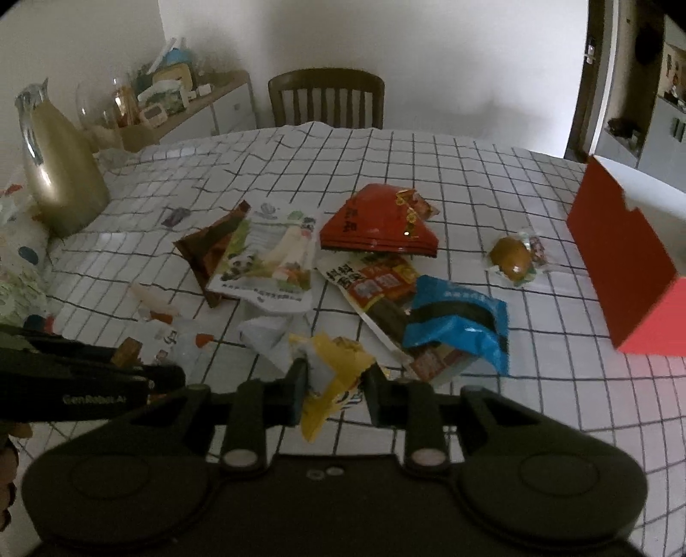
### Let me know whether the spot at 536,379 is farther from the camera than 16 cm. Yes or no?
yes

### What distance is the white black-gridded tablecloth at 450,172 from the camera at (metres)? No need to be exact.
I'd say 0.42 m.

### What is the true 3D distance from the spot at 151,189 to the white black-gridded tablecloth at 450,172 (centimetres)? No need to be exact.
Just about 49 cm.

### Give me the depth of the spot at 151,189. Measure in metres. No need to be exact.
0.47 m, roughly.

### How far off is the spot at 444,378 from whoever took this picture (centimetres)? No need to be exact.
About 22 cm.

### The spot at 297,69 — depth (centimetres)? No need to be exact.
The camera is 97 cm from the spot at 297,69.

